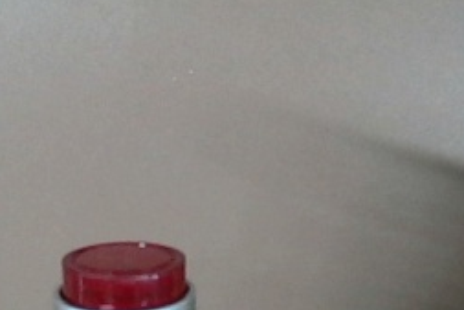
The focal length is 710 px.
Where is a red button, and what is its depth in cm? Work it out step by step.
Location: (131, 276)
Endpoints: (63, 276), (184, 276)
Apparent size = 184 - 63 = 121 px
Actual size ≈ 2.2 cm
Distance = focal length * actual size / apparent size = 710 * 2.2 / 121 = 12.9 cm
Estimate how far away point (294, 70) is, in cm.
39.2
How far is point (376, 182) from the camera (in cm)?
40.4
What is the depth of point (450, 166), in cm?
40.1
